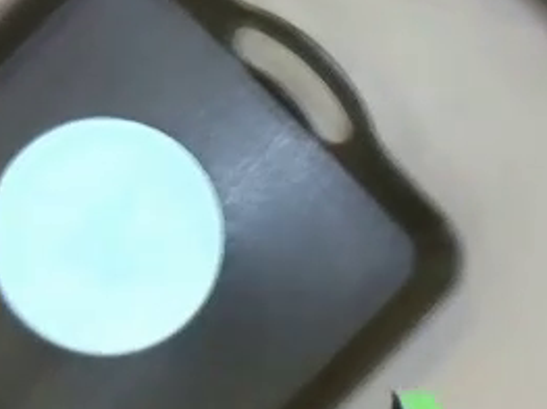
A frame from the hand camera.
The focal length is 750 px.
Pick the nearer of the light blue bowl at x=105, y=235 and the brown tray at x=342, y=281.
the light blue bowl
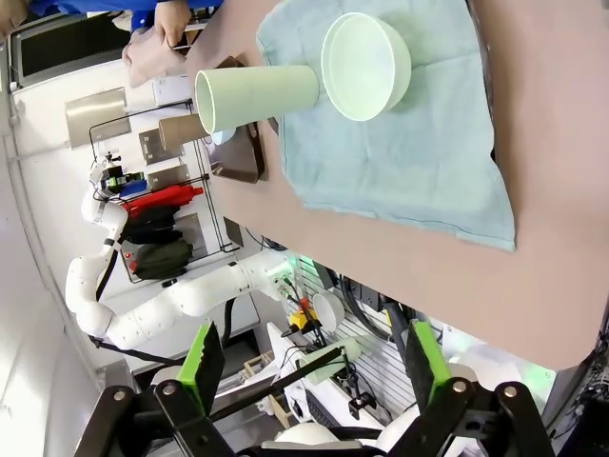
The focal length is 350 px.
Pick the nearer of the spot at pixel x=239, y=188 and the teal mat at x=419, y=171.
the teal mat at x=419, y=171
